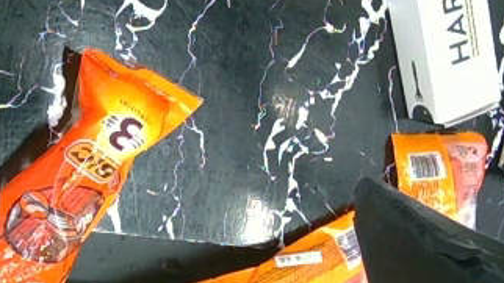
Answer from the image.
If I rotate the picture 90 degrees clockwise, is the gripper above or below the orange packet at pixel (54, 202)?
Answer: Below
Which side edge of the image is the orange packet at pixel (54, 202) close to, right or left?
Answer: Left
